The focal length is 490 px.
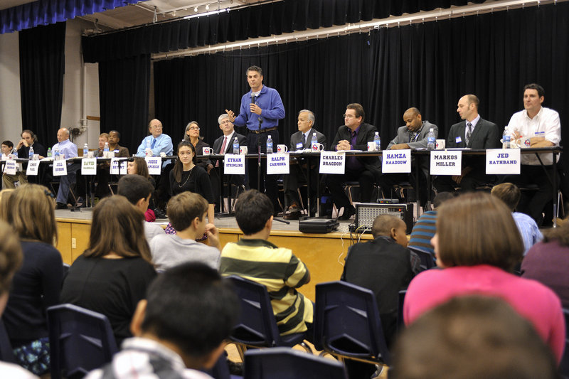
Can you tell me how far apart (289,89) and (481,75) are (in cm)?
330

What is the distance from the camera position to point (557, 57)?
652cm

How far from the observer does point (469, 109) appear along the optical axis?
4.81m

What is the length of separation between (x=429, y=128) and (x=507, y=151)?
1.27 m

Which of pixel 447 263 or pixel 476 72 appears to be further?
pixel 476 72

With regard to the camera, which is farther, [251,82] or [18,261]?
[251,82]

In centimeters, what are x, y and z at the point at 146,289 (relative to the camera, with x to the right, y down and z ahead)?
(-47, 34, 167)

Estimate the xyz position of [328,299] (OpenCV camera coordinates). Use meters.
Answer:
(0.18, 0.45, 2.00)

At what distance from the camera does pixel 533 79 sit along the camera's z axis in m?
6.73

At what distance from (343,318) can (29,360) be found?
3.83 ft

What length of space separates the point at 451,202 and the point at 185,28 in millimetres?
7850

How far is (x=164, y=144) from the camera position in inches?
261

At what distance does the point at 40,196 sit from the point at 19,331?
19.4 inches

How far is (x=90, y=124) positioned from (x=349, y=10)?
228 inches

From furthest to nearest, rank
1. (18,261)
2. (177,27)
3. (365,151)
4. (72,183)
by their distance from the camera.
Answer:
1. (177,27)
2. (72,183)
3. (365,151)
4. (18,261)

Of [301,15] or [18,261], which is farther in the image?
[301,15]

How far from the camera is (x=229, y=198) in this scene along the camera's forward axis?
19.2ft

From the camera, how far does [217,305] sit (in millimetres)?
839

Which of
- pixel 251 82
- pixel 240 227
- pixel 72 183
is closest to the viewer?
pixel 240 227

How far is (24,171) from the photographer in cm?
721

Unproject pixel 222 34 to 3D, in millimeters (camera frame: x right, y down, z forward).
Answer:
(-1007, -2509, 7977)

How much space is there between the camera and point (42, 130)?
8.88 meters

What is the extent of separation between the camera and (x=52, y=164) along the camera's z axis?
688 centimetres
